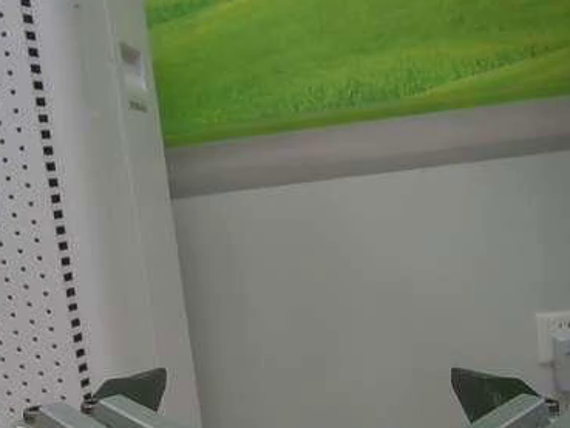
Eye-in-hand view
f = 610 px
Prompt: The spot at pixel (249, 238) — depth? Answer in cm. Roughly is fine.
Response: 101 centimeters.

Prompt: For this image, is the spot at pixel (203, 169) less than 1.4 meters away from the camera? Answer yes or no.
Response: Yes.

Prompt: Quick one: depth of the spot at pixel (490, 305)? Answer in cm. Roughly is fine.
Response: 99 centimeters.

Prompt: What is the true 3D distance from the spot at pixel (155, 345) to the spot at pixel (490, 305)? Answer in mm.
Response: 573 millimeters.

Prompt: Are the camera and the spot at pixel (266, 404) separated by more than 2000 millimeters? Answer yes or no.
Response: No.

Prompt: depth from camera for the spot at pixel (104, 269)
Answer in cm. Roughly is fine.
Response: 56 centimeters.

